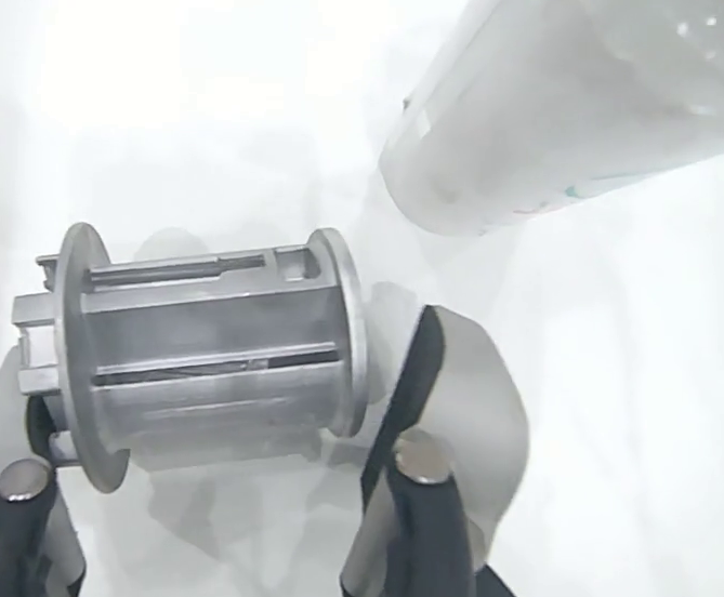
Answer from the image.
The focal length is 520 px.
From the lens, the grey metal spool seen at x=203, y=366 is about 10 cm away.
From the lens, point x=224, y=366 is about 10 cm away.
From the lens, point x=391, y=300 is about 14 cm away.
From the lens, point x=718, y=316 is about 15 cm away.
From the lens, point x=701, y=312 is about 15 cm away.
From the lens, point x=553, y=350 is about 14 cm away.
